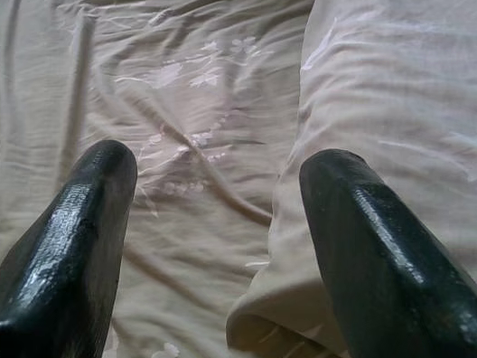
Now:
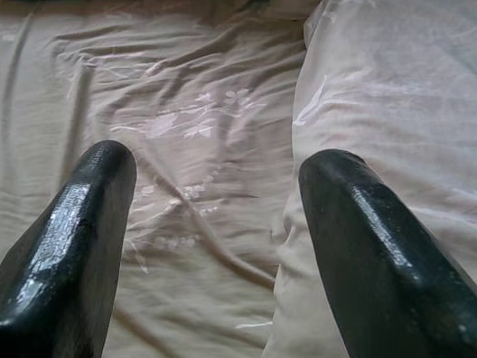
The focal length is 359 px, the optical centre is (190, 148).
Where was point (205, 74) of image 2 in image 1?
[211, 23]
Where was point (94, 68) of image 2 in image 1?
[95, 19]
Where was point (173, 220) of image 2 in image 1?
[181, 166]
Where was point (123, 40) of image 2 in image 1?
out of view
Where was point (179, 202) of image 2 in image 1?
[187, 148]
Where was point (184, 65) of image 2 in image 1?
[189, 14]
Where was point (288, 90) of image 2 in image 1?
[296, 37]
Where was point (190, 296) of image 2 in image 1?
[200, 237]
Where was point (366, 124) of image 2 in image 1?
[378, 64]
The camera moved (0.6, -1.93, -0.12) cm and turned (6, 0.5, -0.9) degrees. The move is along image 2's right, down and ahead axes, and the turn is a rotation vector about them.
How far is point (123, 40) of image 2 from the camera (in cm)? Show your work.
Match in image 1: out of view, so can't triangulate
Depth ≈ 73.5 cm
